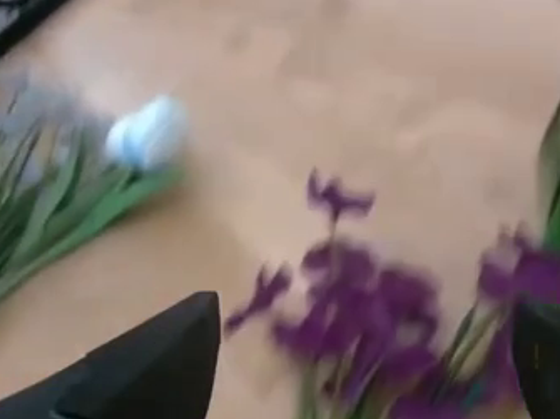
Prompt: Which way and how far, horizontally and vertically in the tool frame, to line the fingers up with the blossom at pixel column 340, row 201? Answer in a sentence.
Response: The gripper should go 1 mm to the right and 38 mm down.

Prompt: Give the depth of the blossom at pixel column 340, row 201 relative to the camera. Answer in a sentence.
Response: The distance from the camera to the blossom at pixel column 340, row 201 is 295 mm.

